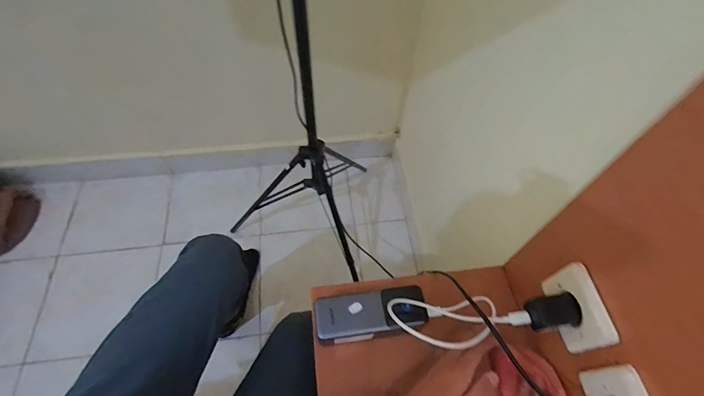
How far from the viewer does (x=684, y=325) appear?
0.931ft

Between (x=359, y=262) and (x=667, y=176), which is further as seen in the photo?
(x=359, y=262)

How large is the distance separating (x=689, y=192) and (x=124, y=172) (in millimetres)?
1394

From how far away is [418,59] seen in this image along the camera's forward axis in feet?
3.291

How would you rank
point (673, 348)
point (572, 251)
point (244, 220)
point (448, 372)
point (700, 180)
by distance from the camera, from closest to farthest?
point (700, 180), point (673, 348), point (572, 251), point (448, 372), point (244, 220)

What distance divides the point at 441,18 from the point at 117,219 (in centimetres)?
113.1

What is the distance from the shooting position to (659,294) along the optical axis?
30.1 cm

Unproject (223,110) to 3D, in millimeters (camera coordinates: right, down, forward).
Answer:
(-347, -238, 960)

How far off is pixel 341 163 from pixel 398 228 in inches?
11.21

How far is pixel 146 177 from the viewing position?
123.1cm

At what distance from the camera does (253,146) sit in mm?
1172

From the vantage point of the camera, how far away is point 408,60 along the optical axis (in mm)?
1003

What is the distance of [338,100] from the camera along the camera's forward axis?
1050 mm

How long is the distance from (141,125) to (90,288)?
0.493m

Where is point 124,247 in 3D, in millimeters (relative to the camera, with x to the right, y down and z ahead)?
(-691, 151, 1083)

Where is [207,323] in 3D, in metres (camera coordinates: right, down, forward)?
(-0.205, 0.178, 0.502)

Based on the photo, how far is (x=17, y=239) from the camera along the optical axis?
1.051 metres

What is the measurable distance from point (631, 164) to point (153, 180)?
1.317 meters

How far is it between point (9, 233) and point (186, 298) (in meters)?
0.959

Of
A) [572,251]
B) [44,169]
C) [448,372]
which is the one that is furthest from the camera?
[44,169]

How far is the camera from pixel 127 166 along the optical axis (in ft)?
3.881

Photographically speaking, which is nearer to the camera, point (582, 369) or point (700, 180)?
point (700, 180)

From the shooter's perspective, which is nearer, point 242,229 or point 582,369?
point 582,369
